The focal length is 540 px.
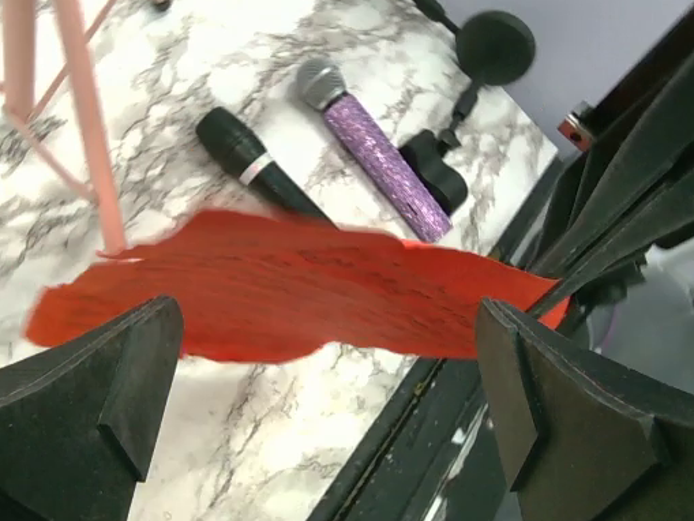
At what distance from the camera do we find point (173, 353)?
0.147 metres

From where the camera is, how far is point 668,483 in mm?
62

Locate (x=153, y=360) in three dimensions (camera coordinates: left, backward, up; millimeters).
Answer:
(47, -132, -24)

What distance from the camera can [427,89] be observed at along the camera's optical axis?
0.711 meters

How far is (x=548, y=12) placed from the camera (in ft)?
2.392

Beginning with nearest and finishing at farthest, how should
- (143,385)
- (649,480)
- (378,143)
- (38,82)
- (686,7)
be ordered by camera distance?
1. (649,480)
2. (143,385)
3. (38,82)
4. (378,143)
5. (686,7)

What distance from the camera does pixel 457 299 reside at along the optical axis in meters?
0.218

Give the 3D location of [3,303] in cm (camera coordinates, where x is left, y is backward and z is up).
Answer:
(24.5, -38.0, -3.0)

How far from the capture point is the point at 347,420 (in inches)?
18.67

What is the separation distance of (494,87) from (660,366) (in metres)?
0.456

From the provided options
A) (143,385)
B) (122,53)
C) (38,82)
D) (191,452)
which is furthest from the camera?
(122,53)

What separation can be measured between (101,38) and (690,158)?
0.504m

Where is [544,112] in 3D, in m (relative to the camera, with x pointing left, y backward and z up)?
(-0.305, -0.812, 0.228)

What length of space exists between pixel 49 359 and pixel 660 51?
8.61 inches

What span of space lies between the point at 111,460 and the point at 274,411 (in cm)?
34.8

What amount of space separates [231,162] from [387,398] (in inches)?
10.30

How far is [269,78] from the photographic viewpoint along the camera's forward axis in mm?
581

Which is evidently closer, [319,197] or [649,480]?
[649,480]

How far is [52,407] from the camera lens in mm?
88

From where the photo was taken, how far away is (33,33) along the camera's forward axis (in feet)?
1.055

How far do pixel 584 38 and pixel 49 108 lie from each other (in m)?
0.669

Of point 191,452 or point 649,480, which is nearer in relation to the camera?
point 649,480

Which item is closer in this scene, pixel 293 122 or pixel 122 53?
pixel 122 53
